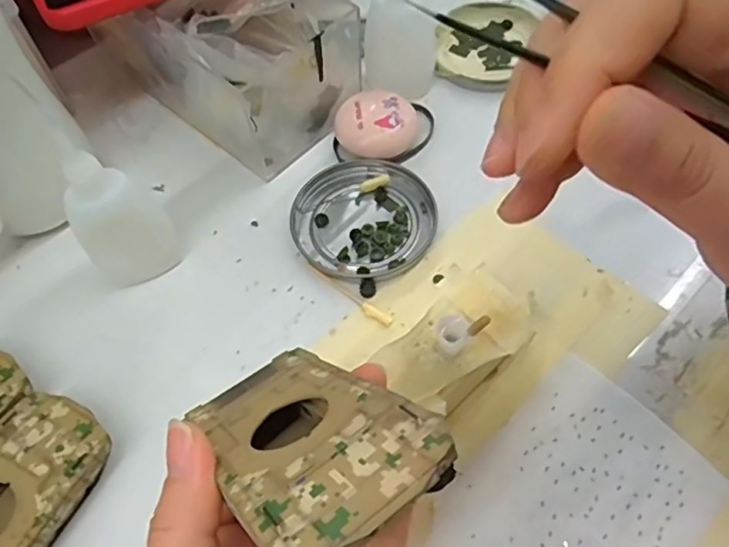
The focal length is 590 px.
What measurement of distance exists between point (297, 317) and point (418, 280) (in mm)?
67

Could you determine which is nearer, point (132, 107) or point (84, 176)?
point (84, 176)

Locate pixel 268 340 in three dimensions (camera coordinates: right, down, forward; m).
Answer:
(-0.049, 0.034, 0.300)

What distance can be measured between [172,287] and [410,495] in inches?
8.99

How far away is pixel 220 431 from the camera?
182mm

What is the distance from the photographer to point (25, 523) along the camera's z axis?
0.236 metres

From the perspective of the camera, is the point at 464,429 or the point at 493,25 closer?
the point at 464,429

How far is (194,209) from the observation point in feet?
1.134

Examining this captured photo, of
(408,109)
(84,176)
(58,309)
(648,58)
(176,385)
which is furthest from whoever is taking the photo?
(408,109)

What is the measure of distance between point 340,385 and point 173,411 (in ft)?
0.451

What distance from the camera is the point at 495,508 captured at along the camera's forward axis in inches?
9.90

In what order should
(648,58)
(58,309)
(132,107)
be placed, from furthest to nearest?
1. (132,107)
2. (58,309)
3. (648,58)

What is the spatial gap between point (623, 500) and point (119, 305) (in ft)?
0.867

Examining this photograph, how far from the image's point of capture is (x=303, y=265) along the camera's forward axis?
1.047ft

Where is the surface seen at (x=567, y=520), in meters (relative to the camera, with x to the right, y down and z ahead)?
(0.085, 0.104, 0.248)

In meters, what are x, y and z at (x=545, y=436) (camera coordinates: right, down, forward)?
(0.082, 0.074, 0.266)

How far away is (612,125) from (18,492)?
259 mm

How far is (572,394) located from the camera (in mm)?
275

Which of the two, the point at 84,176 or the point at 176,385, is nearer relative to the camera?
the point at 84,176

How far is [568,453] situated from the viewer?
0.262m

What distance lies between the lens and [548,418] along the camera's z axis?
0.887 ft

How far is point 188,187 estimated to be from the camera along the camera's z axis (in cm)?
35.5

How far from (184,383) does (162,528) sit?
0.142 metres
